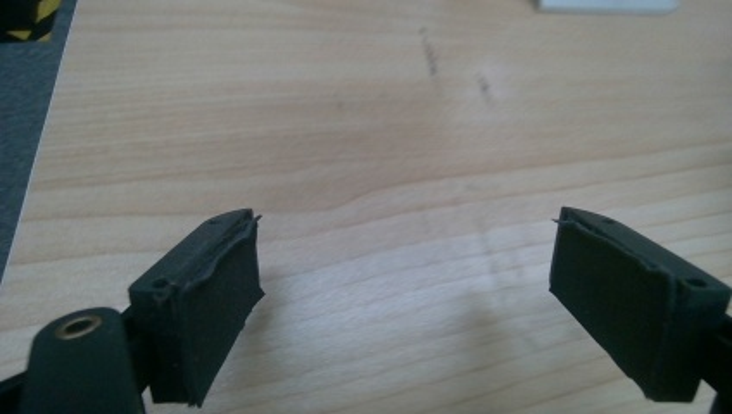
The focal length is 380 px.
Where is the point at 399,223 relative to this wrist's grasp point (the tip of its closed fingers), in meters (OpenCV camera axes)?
(0.002, -0.001, 0.025)

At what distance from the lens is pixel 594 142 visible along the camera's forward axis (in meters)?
0.170

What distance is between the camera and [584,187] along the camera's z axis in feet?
0.517

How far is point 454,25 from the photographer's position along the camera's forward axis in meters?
0.196

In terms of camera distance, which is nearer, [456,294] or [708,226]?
[456,294]

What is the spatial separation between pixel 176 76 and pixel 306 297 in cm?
10.9

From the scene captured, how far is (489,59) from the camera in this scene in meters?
0.188

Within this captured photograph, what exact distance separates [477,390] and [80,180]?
15.0 cm

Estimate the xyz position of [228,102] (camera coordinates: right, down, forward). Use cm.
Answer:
(-5.7, -4.3, 15.4)

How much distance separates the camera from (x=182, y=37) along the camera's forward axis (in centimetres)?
16.7

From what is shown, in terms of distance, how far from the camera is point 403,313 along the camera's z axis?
123 millimetres

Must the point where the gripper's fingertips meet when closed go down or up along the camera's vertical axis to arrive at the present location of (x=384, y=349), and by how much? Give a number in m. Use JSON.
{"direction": "down", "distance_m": 0.037}

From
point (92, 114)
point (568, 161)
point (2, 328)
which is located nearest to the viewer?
point (2, 328)

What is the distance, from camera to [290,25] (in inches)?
7.09

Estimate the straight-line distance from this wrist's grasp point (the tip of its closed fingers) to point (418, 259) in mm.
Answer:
24

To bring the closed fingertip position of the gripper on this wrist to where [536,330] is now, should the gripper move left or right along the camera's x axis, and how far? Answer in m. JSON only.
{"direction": "right", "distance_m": 0.048}

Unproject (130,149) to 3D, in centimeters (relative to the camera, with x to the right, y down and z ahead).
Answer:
(-8.8, -2.1, 13.8)

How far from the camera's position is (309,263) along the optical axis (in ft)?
0.416

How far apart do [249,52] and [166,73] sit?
0.036m

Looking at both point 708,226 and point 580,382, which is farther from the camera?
point 708,226

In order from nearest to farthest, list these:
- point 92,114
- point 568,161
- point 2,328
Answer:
point 2,328, point 92,114, point 568,161

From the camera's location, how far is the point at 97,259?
11.8 cm

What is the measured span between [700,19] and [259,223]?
0.945 feet

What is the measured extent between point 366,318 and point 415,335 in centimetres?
1.6

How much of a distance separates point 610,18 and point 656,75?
0.152 feet

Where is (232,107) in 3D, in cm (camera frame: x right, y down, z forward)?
(-5.5, -4.1, 15.2)
